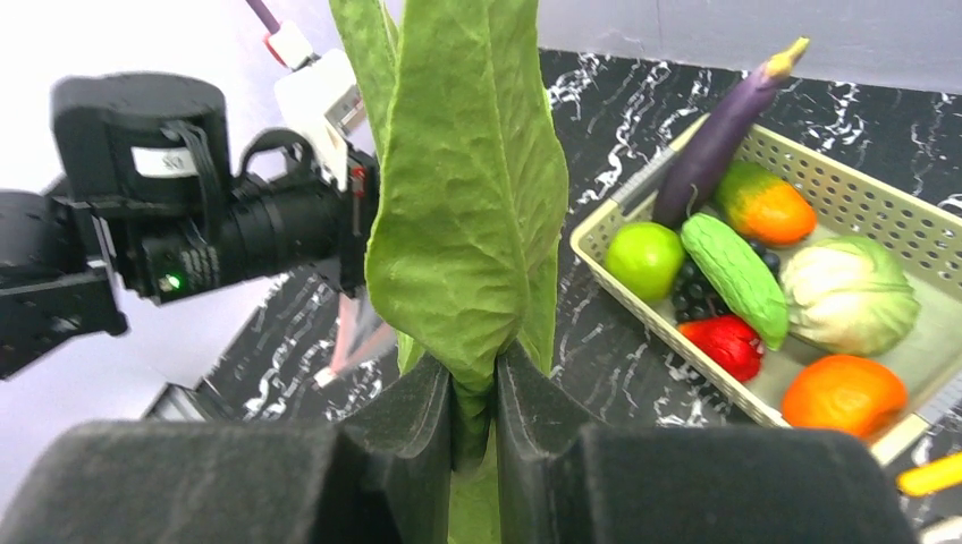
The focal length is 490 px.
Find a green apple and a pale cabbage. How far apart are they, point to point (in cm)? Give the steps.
Green apple: at (646, 252), depth ≈ 45.3 cm
Pale cabbage: at (850, 294), depth ≈ 36.0 cm
Offset in the image plane ≈ 12.6 cm
Depth offset = 45.3 − 36.0 = 9.3 cm
Distance = √(offset in the image plane² + depth offset²) = √(12.6² + 9.3²) = 15.7 cm
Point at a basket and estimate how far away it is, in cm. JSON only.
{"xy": [867, 209], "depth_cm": 40.6}
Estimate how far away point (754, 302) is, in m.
0.387
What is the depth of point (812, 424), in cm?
35.2
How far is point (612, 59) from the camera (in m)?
0.699
